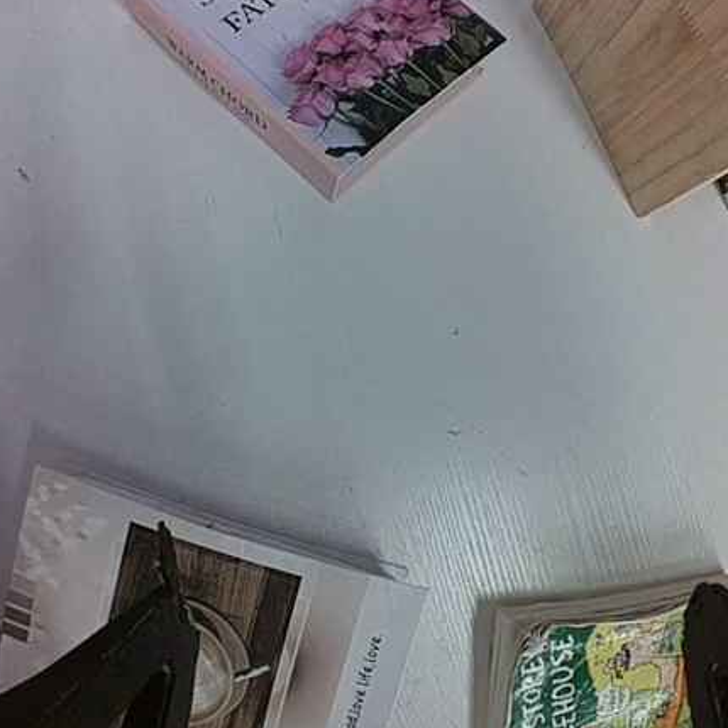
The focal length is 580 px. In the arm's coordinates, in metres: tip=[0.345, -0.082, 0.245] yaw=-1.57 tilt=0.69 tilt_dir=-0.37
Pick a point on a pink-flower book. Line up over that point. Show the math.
Pink-flower book: pixel (330, 43)
Spot straight below the gripper: (326, 496)
Gap right in the picture ≈ -0.018 m
Gap up in the picture ≈ 0.268 m
Picture right, in the arm's axes = (cos(yaw), sin(yaw)) = (cos(-1.57), sin(-1.57)) = (0.001, -1.000)
Picture up, in the arm's axes = (-sin(yaw), cos(yaw)) = (1.000, 0.001)
Move = gap right · picture right + gap up · picture up = -0.018 · (0.001, -1.000) + 0.268 · (1.000, 0.001) = (0.268, 0.018) m
Goal = tip + move = (0.345, -0.082) + (0.268, 0.018) = (0.613, -0.064) m
Length of the move = √(0.268² + 0.018²) = 0.269 m
Lined up to begin with (within 0.02 m)? 0.269 ≥ 0.02, so no
